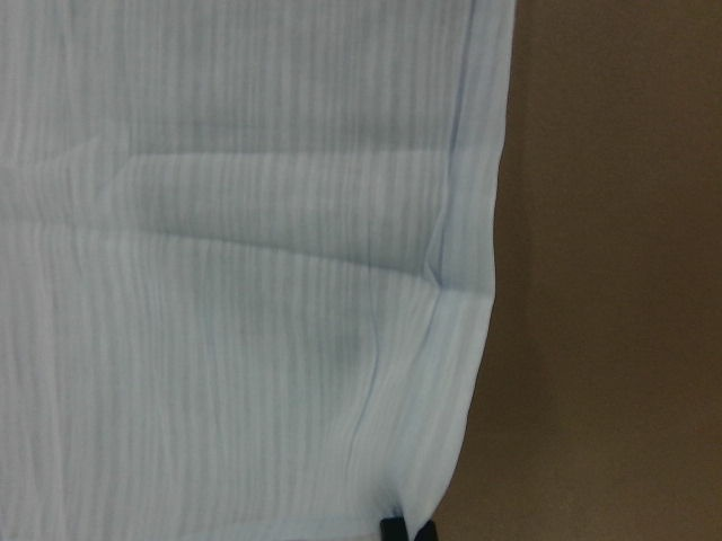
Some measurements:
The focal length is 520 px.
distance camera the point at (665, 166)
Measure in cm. 17 centimeters.
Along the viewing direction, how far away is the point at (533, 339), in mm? 177 millimeters.
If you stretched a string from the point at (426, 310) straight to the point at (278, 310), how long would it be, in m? 0.05 meters.
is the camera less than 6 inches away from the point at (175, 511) No.
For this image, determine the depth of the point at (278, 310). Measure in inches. 7 inches.
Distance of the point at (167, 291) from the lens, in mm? 185 millimeters.
